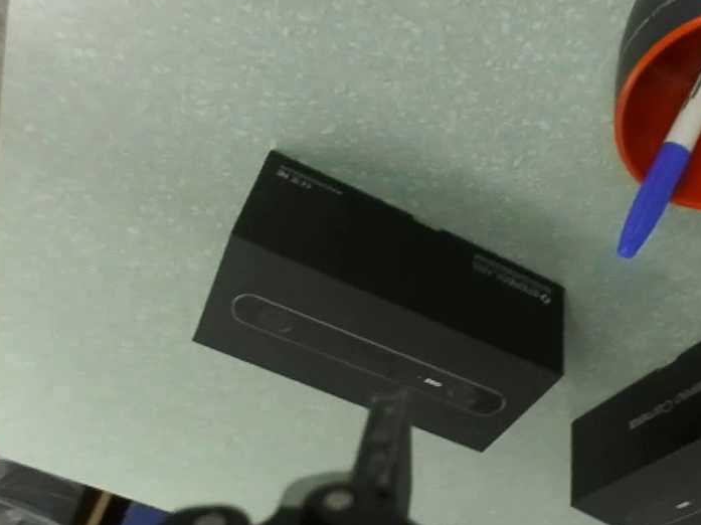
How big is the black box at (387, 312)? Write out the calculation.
Physical size ≈ 20.0 cm
Edges: (228, 243), (551, 384)
Apparent size = sqrt((551 - 228)^2 + (384 - 243)^2) = 352 px
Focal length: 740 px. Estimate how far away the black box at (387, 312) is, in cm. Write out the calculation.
Depth = focal length * physical size / apparent size = 740 * 20.0 / 352 = 42.0 cm
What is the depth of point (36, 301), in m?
0.560
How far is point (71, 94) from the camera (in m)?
0.416
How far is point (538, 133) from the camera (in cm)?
40.1
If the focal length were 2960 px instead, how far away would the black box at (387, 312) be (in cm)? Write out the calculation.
Depth = focal length * physical size / apparent size = 2960 * 20.0 / 352 = 168.2 cm
